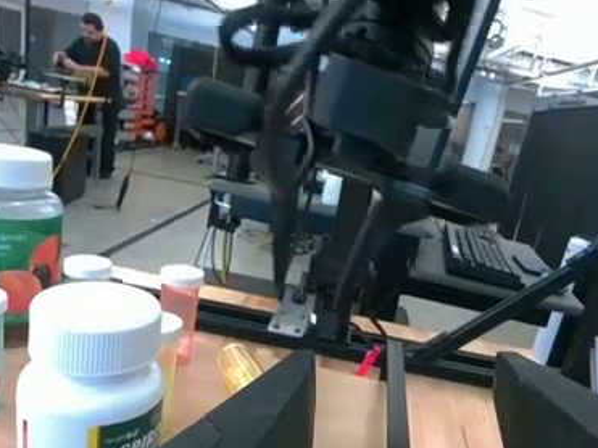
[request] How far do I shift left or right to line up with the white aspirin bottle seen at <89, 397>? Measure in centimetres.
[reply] left 10.3
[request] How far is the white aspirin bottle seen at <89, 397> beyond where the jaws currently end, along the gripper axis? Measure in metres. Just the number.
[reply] 0.058
